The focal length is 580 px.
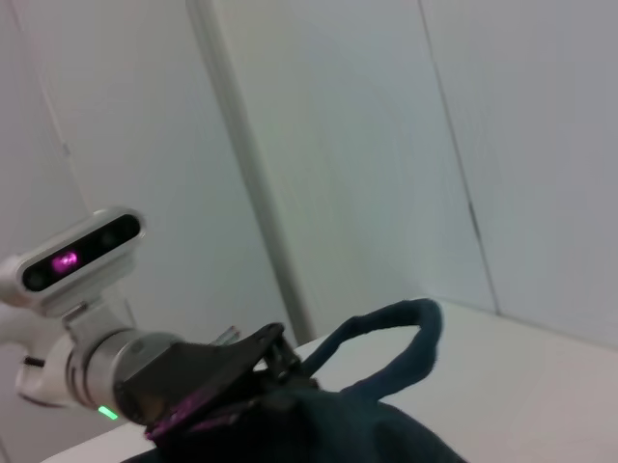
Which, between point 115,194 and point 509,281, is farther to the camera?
point 115,194

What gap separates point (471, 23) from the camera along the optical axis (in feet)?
1.82

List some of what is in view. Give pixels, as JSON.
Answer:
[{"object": "bag", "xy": [366, 424]}]

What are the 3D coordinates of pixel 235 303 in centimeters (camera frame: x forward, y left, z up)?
(122.5, 16.8, -14.6)

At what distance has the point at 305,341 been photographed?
4.225 feet

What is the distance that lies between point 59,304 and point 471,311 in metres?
0.54

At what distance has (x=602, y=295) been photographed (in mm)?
553

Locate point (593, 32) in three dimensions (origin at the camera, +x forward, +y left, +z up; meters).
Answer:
(0.453, -0.213, 0.155)

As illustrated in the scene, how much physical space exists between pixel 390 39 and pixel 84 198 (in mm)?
757

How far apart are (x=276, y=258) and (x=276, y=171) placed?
0.21 metres

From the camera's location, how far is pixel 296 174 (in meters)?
1.05

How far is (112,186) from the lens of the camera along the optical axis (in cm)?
116.7

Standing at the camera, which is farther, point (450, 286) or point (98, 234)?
point (450, 286)

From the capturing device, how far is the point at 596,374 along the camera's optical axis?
541 millimetres

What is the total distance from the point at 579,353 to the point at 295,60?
57.3cm

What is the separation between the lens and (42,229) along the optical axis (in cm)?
117.4

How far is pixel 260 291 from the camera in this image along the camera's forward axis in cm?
123.7

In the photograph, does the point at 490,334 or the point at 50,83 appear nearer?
the point at 490,334
